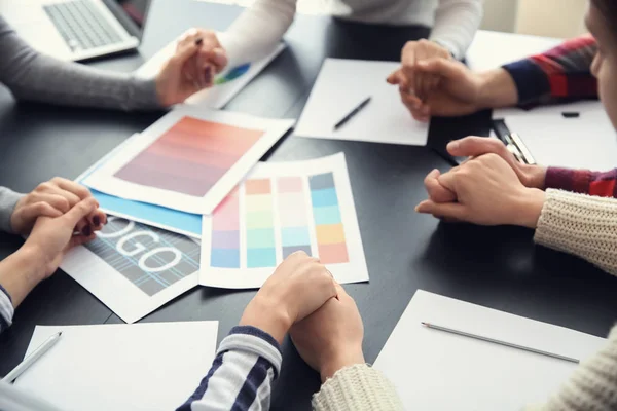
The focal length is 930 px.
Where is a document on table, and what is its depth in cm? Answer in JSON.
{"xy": [188, 158], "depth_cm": 129.3}
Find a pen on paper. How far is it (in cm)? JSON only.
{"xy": [499, 342], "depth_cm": 103.5}
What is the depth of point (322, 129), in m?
1.341
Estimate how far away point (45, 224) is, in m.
1.152
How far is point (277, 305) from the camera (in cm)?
103.1
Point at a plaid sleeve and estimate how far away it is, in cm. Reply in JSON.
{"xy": [556, 74], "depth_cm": 136.2}
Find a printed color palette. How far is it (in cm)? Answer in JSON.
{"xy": [284, 225], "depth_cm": 118.8}
